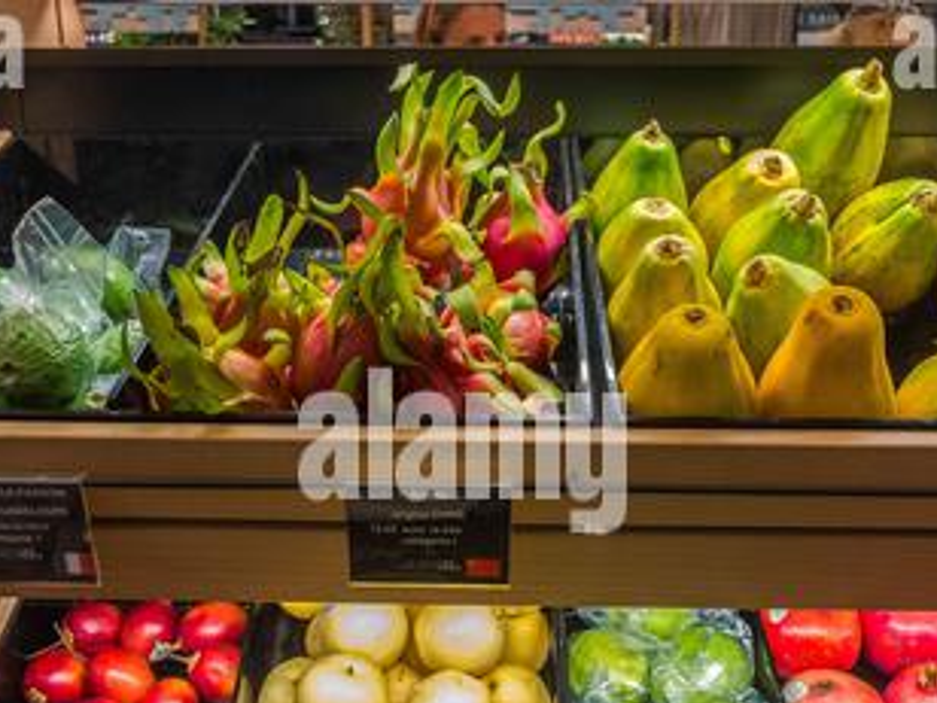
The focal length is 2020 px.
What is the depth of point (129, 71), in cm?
208.4
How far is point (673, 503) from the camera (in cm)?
167.9
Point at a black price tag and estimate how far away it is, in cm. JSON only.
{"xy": [10, 531], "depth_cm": 170.6}
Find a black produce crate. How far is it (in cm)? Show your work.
Position in the image: (320, 244)
Opposite edges: (235, 190), (588, 311)
Apparent size = √((588 - 235)² + (311 - 190)²) = 373 px
Actual size ≈ 38.7 cm
Distance = focal length · actual size / apparent size = 2020 · 38.7 / 373 = 209.6 cm
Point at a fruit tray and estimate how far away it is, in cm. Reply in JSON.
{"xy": [905, 327], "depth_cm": 191.7}
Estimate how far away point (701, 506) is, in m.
1.68
